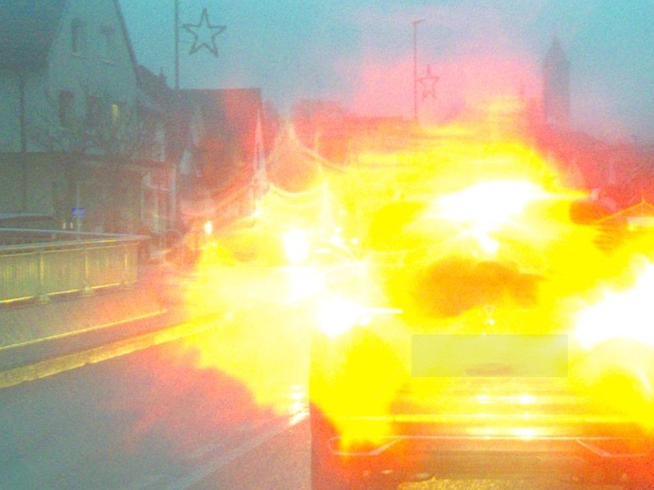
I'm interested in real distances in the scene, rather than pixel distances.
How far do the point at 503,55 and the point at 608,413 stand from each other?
66.1 inches

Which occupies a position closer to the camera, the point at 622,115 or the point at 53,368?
the point at 622,115

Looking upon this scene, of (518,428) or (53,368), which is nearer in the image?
(518,428)

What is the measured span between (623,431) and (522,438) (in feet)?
1.52

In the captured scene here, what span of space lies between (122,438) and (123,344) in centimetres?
888

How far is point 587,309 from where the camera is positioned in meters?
11.3

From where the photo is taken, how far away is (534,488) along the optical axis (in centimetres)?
1123

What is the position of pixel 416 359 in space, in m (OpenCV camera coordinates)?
(0.41, 0.52, 11.30)

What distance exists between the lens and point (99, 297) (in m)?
28.9

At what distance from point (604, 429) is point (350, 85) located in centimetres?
193

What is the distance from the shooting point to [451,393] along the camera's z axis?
1131cm

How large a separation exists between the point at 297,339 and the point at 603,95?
180cm

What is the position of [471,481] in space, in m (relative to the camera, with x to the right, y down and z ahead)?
(0.66, 1.07, 11.24)

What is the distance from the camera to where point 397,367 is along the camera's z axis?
11.3 meters

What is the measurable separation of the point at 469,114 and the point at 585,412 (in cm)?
144

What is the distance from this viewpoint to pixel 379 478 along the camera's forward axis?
1131 centimetres

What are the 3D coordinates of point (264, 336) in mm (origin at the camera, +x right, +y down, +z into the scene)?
(-283, 417, 11352)

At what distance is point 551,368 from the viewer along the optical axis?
11321 millimetres

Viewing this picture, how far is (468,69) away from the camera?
36.9 feet

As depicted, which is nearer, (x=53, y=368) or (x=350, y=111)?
(x=350, y=111)

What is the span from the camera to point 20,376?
73.7ft
